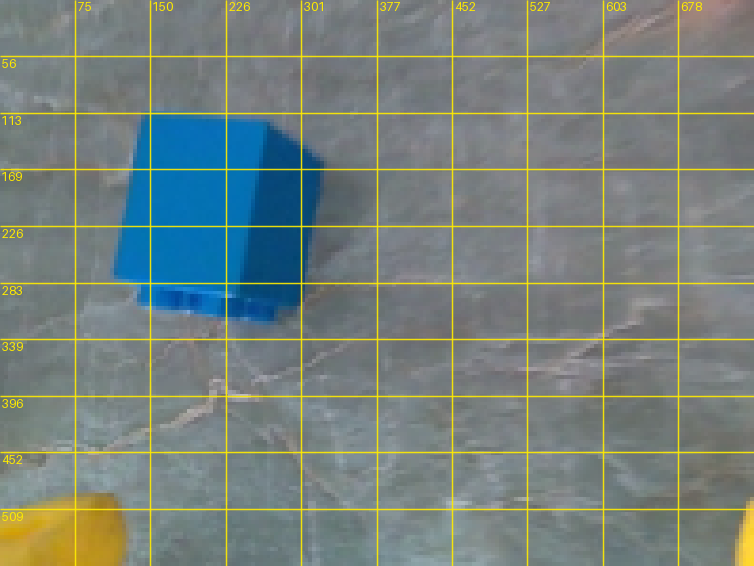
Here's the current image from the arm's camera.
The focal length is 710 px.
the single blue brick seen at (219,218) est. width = 4 cm.
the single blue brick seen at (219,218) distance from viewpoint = 15 cm.
